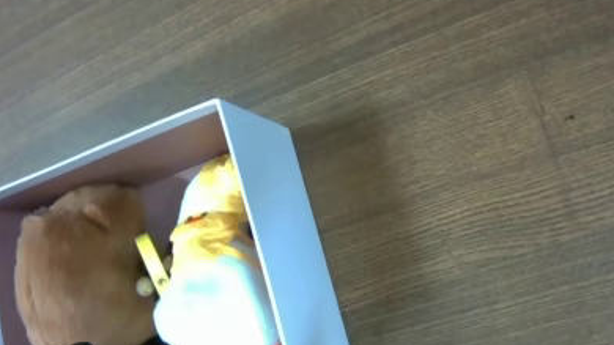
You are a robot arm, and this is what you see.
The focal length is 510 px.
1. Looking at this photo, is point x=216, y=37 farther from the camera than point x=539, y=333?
Yep.
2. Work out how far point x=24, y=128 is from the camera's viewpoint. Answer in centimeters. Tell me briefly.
Estimated at 43.9 centimeters.
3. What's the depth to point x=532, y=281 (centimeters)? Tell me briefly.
The depth is 28.6 centimeters.
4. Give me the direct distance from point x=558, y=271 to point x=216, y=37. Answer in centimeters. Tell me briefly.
That's roughly 28.0 centimeters.
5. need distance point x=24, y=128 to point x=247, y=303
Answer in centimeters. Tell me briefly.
Somewhere around 27.6 centimeters.
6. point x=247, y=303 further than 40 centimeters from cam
Nope.
